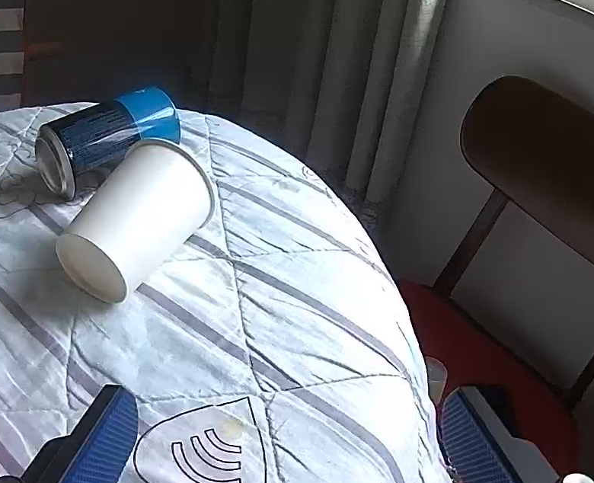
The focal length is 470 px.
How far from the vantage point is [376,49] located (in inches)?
29.58

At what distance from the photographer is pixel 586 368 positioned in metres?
0.608

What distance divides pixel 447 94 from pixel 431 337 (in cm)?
42.8

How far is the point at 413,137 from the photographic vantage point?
2.846 feet

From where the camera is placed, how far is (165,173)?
26.9 centimetres

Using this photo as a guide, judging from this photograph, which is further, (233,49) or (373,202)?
(233,49)

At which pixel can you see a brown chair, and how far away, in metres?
[593,199], 0.537 metres

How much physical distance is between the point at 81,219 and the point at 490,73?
0.699 metres

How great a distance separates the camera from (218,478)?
184 millimetres

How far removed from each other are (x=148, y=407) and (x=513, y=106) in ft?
2.020

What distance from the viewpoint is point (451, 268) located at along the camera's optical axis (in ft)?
2.594

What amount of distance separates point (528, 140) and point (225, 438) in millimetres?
584

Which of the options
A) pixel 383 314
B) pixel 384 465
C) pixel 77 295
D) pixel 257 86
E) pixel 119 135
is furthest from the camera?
pixel 257 86

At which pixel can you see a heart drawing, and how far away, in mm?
(204, 457), 191 mm

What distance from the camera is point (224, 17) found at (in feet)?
3.550

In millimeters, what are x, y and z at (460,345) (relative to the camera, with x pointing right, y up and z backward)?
(246, -153, -663)

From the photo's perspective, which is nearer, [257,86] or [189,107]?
[257,86]

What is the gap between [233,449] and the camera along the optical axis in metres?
0.197

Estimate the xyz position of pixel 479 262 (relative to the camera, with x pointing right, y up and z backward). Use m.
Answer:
(0.318, -0.034, -0.777)
